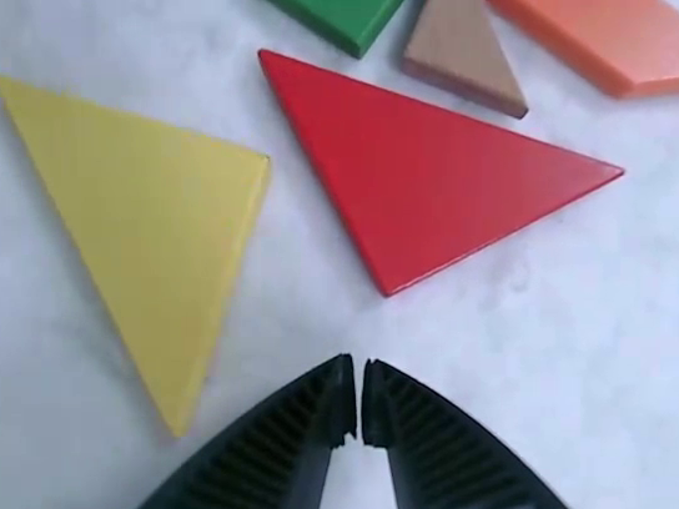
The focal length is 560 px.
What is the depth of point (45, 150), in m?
0.130
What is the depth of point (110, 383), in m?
0.131
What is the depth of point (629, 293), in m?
0.142
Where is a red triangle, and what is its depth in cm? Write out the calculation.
Pixel: (431, 185)
Endpoints: (381, 292), (442, 108)
Size in the image = sqrt((442 - 381)^2 + (292 - 108)^2) = 194 px
Actual size ≈ 4.7 cm
Depth = focal length * actual size / size in the image = 560 * 4.7 / 194 = 13.6 cm
